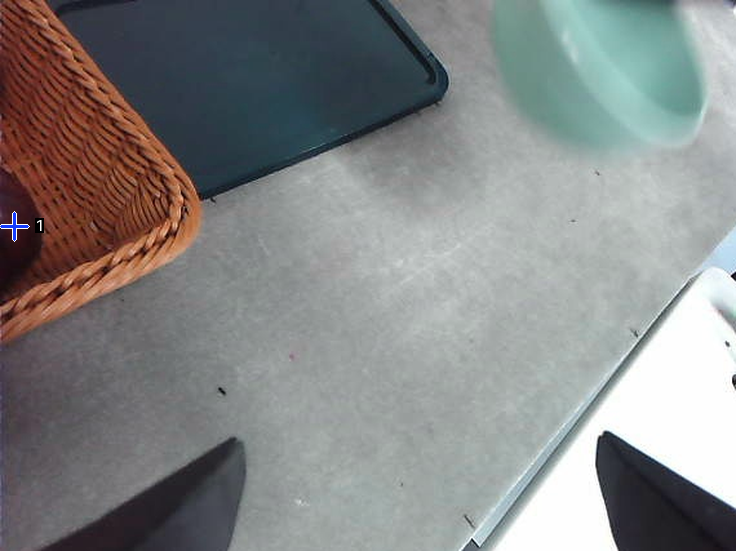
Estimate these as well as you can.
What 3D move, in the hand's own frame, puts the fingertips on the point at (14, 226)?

Left: 174 mm; up: 17 mm; forward: 141 mm

